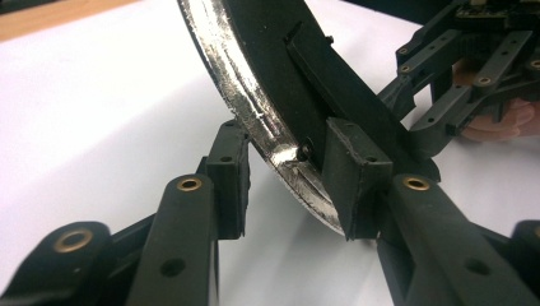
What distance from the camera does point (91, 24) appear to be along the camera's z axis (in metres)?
0.29

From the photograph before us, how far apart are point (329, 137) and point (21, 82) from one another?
0.25 meters

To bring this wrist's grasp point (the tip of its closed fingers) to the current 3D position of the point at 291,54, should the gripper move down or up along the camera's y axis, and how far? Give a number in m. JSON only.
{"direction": "up", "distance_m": 0.034}

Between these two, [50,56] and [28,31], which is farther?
[28,31]

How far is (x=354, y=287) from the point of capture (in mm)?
146

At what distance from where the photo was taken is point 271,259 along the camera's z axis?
0.15 meters

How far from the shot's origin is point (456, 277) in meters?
0.05

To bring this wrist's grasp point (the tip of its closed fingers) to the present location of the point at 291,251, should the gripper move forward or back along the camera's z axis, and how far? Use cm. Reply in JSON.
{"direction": "forward", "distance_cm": 4.7}

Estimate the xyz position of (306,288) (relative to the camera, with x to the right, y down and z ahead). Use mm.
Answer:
(19, 70, 142)

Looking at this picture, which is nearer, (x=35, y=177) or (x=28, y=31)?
(x=35, y=177)

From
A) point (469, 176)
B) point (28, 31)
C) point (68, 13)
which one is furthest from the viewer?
point (68, 13)

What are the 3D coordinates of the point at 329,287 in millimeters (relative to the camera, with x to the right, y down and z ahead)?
(31, 70, 144)

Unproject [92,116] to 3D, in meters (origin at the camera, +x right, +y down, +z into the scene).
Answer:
(-0.131, -0.027, 0.203)

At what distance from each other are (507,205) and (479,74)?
0.11 metres

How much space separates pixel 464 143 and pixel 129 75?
30.4cm

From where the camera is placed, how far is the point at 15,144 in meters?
0.18

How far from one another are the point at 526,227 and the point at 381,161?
34 millimetres

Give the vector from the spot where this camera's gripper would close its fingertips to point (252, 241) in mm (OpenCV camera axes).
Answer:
(-14, 54, 47)

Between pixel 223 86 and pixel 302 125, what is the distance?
0.109 ft

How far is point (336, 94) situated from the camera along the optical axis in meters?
0.12

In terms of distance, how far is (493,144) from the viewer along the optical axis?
0.819ft

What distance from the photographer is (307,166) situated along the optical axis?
107 millimetres

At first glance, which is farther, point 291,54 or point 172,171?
point 172,171

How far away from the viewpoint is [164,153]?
18.9 centimetres

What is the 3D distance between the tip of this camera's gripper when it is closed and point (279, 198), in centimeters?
7.8

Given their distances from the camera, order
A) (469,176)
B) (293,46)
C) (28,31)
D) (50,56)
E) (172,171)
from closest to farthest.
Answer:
(293,46), (172,171), (469,176), (50,56), (28,31)

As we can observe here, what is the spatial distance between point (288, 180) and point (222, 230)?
31 millimetres
